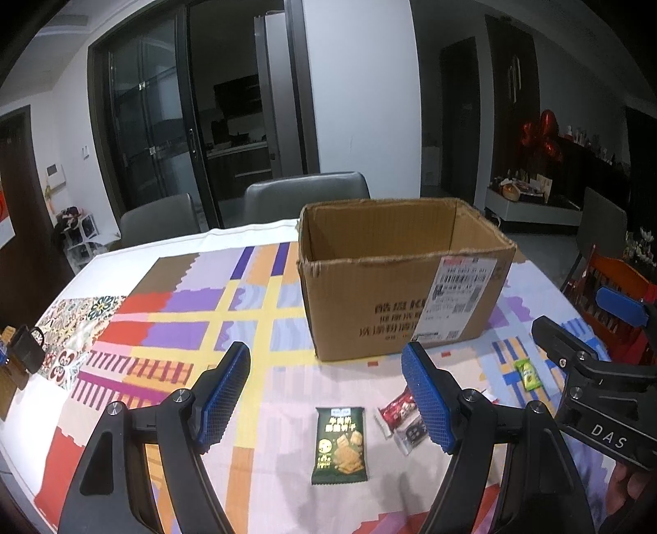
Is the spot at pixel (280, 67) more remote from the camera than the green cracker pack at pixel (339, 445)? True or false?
True.
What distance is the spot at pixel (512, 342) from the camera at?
Approximately 29.0 cm.
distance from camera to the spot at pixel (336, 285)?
Approximately 23.3 cm.
